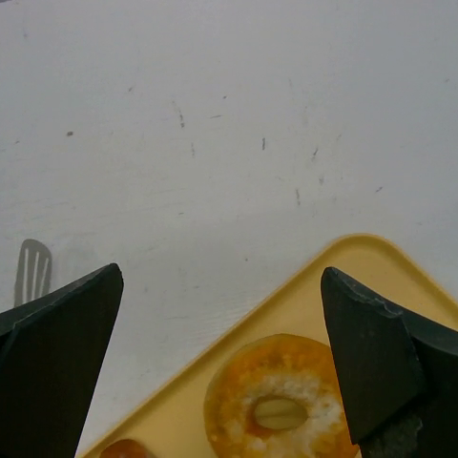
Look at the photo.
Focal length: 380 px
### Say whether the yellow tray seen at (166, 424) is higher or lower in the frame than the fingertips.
lower

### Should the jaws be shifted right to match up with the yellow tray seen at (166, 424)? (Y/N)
N

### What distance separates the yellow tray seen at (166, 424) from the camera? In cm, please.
25.3 cm

